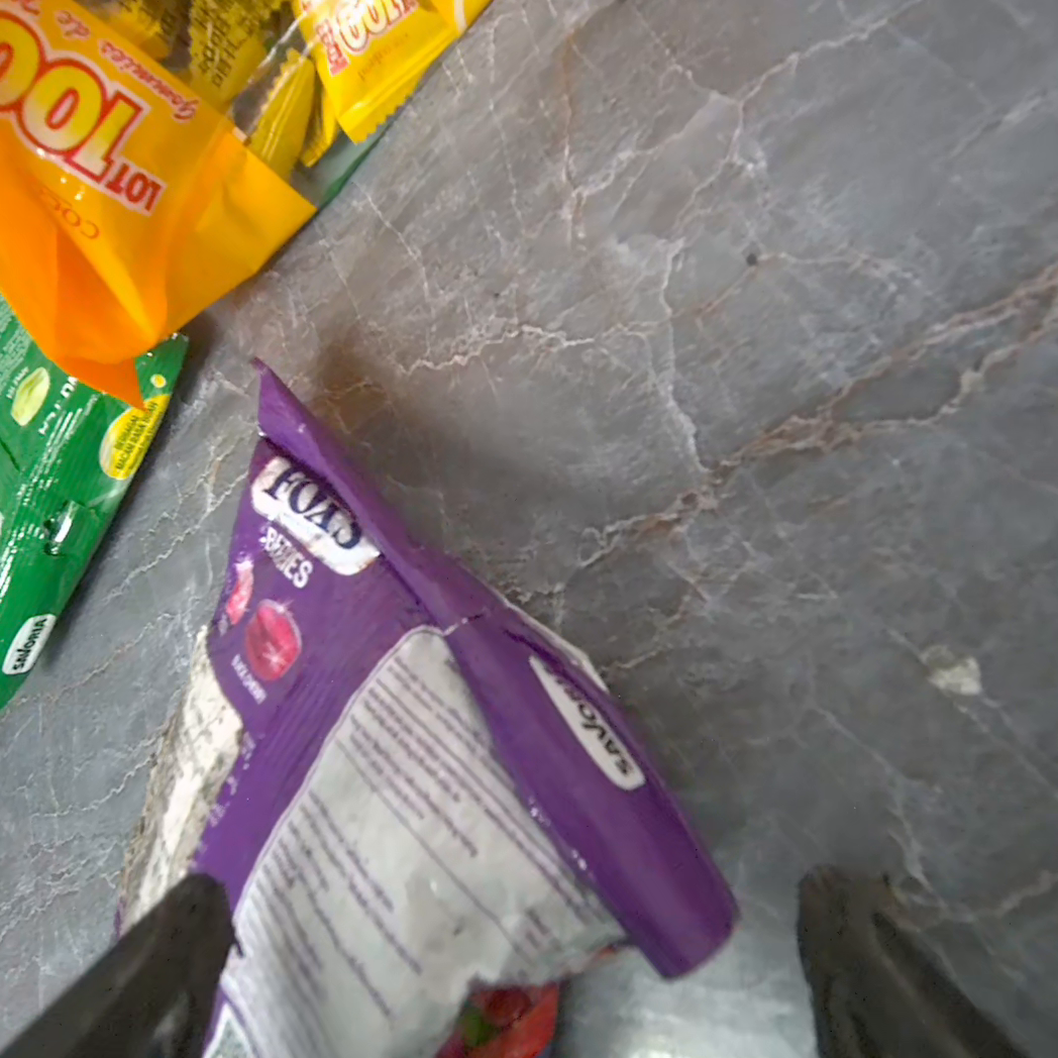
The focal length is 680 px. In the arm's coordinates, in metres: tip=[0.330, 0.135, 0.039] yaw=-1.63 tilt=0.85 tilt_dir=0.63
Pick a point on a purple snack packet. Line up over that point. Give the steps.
Purple snack packet: pixel (410, 784)
Spot straight below the gripper: (498, 914)
Offset right in the picture ≈ -0.010 m
Offset up in the picture ≈ 0.016 m
Picture right, in the arm's axes = (cos(yaw), sin(yaw)) = (cos(-1.63), sin(-1.63)) = (-0.059, -0.998)
Picture up, in the arm's axes = (-sin(yaw), cos(yaw)) = (0.998, -0.059)
Move = offset right × picture right + offset up × picture up = -0.010 × (-0.059, -0.998) + 0.016 × (0.998, -0.059) = (0.017, 0.009) m
Target = tip + move = (0.330, 0.135) + (0.017, 0.009) = (0.347, 0.144) m
Length of the move = √(0.017² + 0.009²) = 0.019 m
Lined up before moving (within 0.02 m)? 0.019 < 0.02, so yes
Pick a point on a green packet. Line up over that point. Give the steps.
Green packet: pixel (19, 448)
Spot straight below the gripper: (498, 914)
Offset right in the picture ≈ -0.169 m
Offset up in the picture ≈ 0.087 m
Picture right, in the arm's axes = (cos(yaw), sin(yaw)) = (cos(-1.63), sin(-1.63)) = (-0.059, -0.998)
Picture up, in the arm's axes = (-sin(yaw), cos(yaw)) = (0.998, -0.059)
Move = offset right × picture right + offset up × picture up = -0.169 × (-0.059, -0.998) + 0.087 × (0.998, -0.059) = (0.097, 0.164) m
Target = tip + move = (0.330, 0.135) + (0.097, 0.164) = (0.427, 0.299) m
Length of the move = √(0.097² + 0.164²) = 0.191 m
Lined up before moving (within 0.02 m)? 0.191 ≥ 0.02, so no
